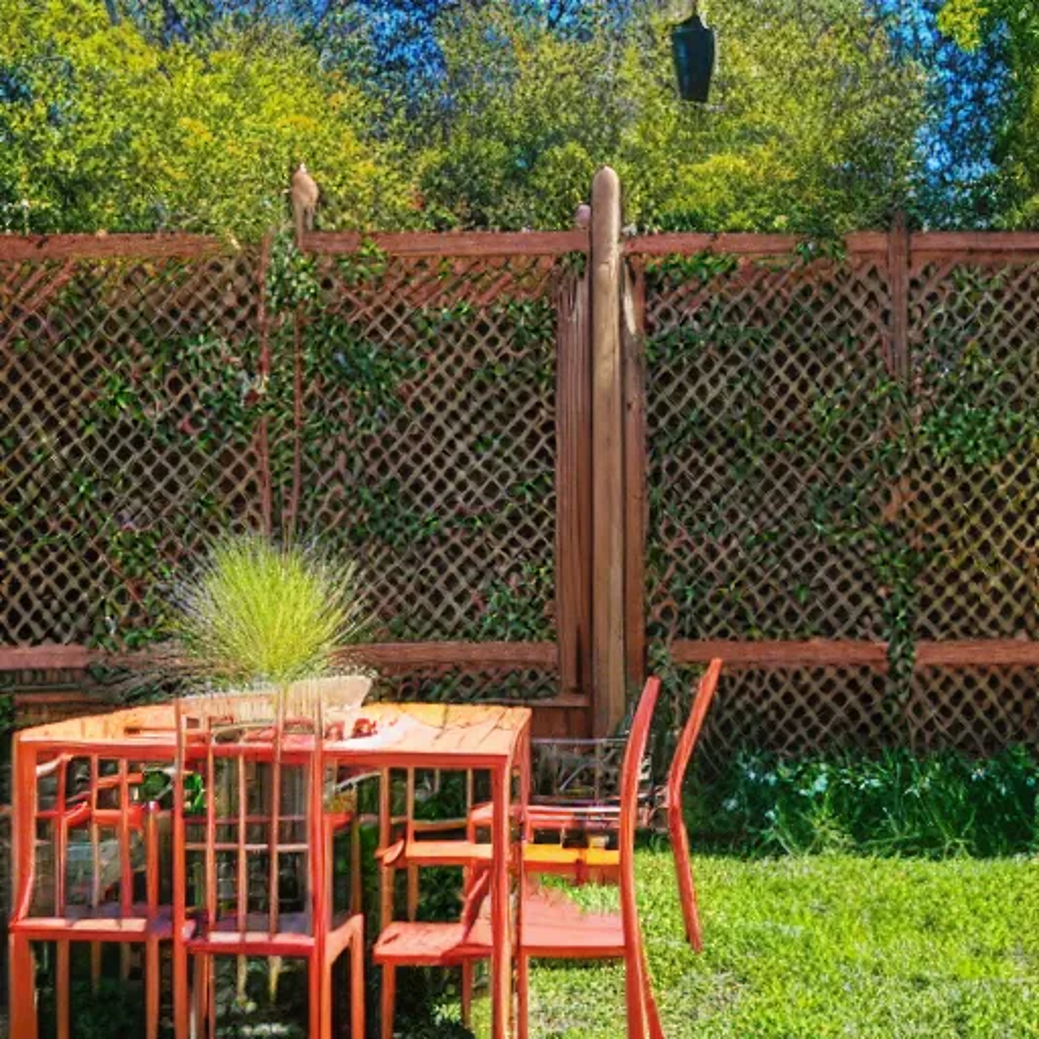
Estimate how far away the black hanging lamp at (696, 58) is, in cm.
579.7
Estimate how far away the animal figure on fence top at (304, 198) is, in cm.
574.2
